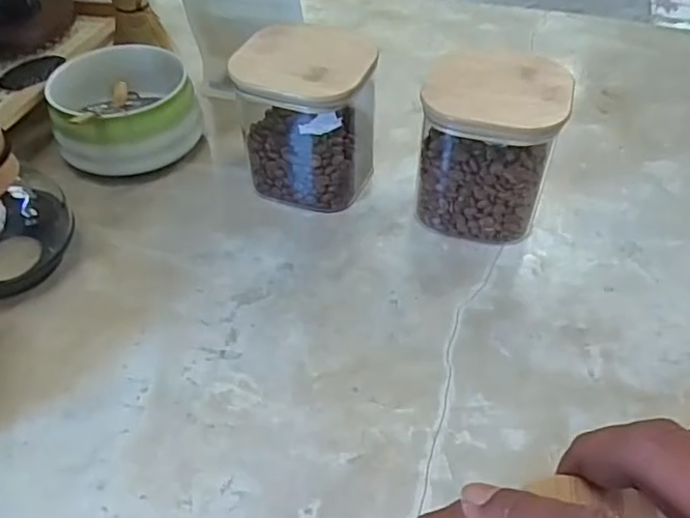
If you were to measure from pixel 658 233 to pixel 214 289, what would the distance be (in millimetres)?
350

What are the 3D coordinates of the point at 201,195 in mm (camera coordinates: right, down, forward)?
(-122, -54, 513)

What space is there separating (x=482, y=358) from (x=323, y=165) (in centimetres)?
18.9

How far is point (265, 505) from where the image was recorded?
336 millimetres

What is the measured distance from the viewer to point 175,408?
37.6 centimetres

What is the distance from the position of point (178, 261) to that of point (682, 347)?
1.195ft

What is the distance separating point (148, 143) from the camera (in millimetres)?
511

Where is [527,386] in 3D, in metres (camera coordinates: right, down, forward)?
(0.117, 0.082, 0.385)

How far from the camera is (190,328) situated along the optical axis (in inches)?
16.49

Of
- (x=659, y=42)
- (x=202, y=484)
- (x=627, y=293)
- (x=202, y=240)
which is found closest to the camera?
(x=202, y=484)

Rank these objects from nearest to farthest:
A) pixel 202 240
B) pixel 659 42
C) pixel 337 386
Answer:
pixel 337 386 < pixel 202 240 < pixel 659 42

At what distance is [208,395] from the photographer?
0.38 metres

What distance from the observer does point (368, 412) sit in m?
0.37

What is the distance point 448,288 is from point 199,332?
18.0 centimetres

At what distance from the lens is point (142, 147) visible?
0.51 meters

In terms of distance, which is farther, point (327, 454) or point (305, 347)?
point (305, 347)

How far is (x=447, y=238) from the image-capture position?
1.564 feet

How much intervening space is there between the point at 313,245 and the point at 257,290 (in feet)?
0.20

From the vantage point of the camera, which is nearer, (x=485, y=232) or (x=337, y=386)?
(x=337, y=386)

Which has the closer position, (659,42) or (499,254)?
(499,254)

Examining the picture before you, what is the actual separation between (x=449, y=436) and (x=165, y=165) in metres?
0.34

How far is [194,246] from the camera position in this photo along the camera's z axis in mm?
476

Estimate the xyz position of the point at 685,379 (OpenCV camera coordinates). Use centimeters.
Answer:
(21.9, 7.8, 38.8)
